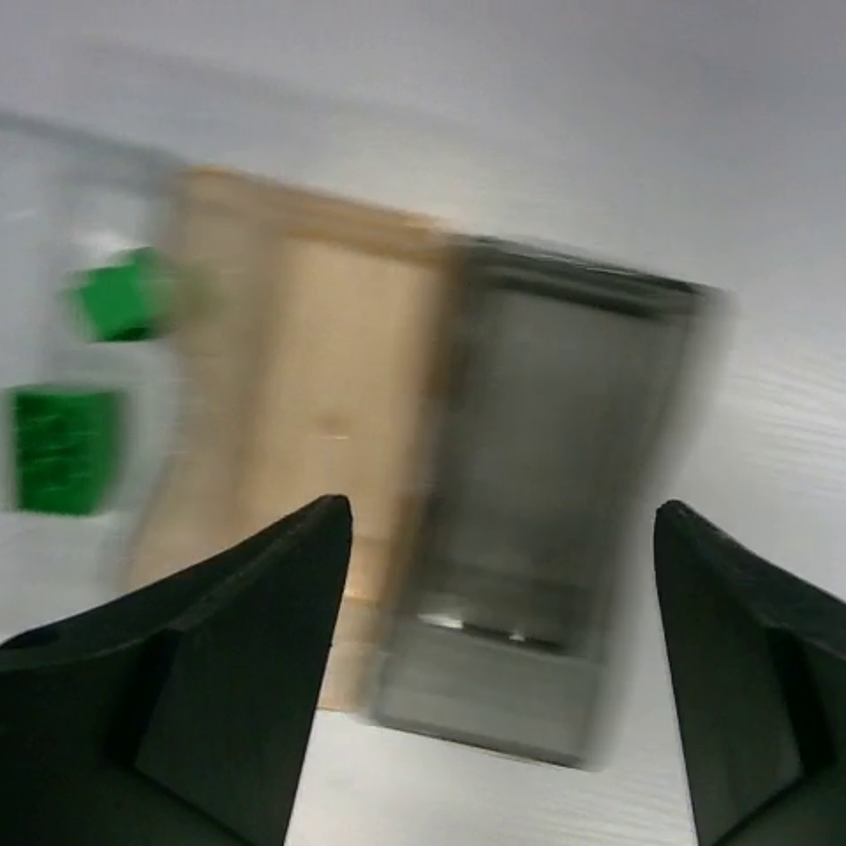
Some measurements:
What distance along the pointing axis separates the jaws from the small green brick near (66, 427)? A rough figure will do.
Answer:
8 centimetres ahead.
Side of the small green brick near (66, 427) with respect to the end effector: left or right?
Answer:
left
